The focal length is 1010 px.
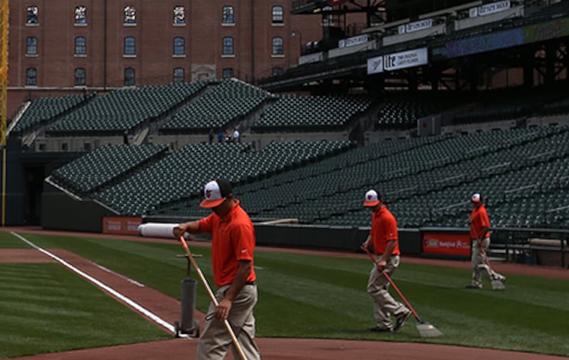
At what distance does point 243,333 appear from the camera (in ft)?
33.6

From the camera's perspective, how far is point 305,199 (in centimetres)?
4758

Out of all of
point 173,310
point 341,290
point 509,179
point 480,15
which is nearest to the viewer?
point 173,310

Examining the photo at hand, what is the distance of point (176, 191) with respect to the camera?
55.5m

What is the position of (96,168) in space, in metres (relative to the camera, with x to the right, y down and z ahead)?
(-11.81, -0.68, 62.71)

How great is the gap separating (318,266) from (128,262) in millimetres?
5922

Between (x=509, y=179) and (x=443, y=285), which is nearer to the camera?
(x=443, y=285)

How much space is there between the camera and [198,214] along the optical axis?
4938 cm

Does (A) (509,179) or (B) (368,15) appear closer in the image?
(A) (509,179)

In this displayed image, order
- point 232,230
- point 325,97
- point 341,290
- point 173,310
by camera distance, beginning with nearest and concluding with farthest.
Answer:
point 232,230 → point 173,310 → point 341,290 → point 325,97

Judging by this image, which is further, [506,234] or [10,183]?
[10,183]

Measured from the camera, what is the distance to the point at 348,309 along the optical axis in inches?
786

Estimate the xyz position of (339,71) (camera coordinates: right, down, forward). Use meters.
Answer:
(3.57, -7.08, 65.94)

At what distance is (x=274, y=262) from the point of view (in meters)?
32.4

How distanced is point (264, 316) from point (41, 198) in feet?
147

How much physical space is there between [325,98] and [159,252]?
33.6m

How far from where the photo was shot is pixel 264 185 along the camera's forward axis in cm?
5449

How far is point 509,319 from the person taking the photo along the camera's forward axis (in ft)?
61.8

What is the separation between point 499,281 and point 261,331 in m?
8.68

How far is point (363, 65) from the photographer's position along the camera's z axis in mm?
63839

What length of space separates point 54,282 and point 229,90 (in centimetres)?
5162

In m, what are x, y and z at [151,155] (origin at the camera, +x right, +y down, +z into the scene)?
(-8.43, -1.54, 63.76)

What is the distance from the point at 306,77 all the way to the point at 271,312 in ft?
170
